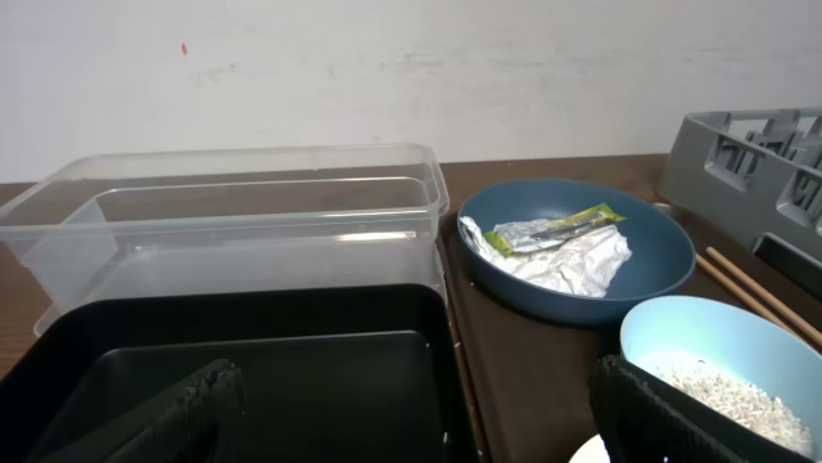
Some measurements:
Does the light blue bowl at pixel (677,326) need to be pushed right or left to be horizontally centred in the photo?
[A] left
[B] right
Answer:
A
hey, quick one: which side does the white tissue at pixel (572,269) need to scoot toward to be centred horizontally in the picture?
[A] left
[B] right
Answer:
A
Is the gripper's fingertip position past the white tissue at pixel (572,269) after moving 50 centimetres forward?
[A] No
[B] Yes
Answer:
B
